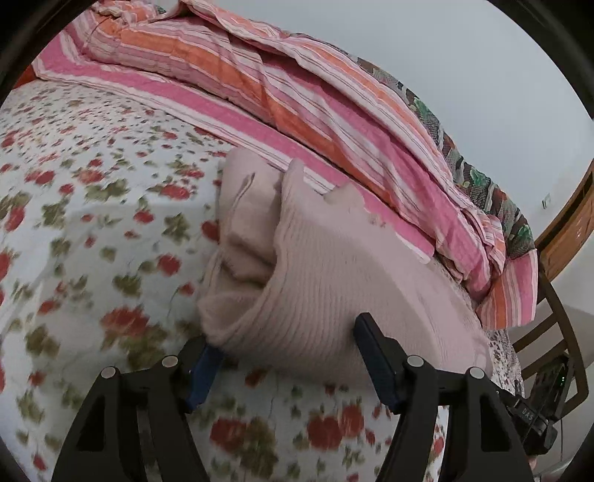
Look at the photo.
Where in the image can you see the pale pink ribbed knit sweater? column 327, row 274
